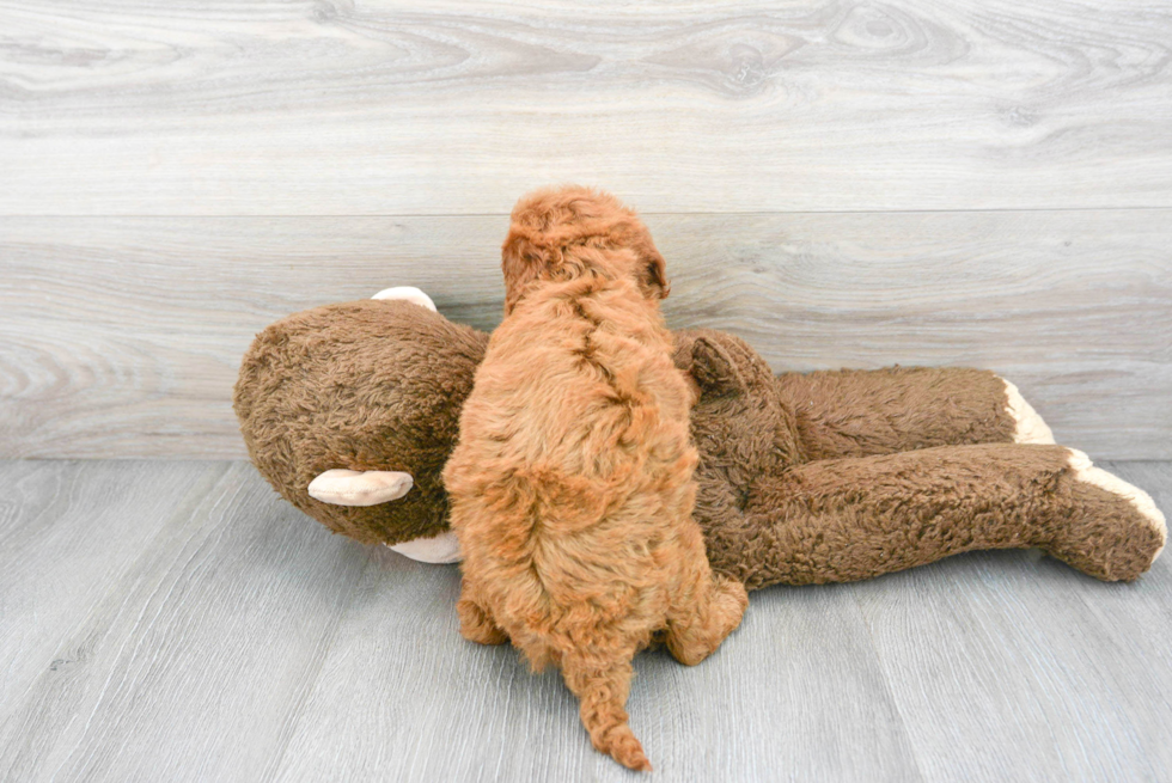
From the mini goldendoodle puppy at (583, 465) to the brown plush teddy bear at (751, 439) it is 191 millimeters.
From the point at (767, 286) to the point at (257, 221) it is 435 millimeters.
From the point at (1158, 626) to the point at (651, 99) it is 535 millimeters.
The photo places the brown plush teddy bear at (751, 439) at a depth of 652 millimeters.
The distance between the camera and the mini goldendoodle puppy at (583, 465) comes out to 508 millimeters.
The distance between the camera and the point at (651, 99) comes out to 686 millimeters.
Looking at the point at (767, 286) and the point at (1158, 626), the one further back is the point at (767, 286).
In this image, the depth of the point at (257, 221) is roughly 742 millimeters.
